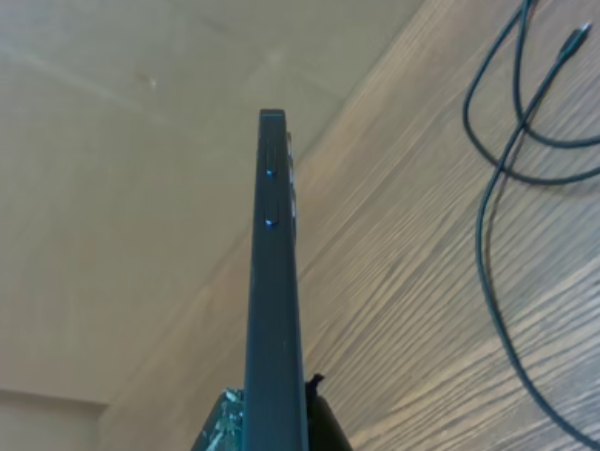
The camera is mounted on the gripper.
Say the depth of the spot at (505, 223). Give it in metres. Roughly is fine. Leave out the unit. -> 0.41
What distance is the spot at (391, 434) from the camera at (metres)? Roughly is fine. Leave out the unit. -> 0.44
which one closer to camera, the spot at (296, 428) or the spot at (116, 445)? -> spot at (296, 428)
Between the spot at (50, 136) and the spot at (486, 320), which is further from where the shot was taken? -> spot at (50, 136)
Compute the depth of the spot at (358, 283) in camera coordinates. Give it in metres. Roughly is fine. Leave out the unit. -> 0.53
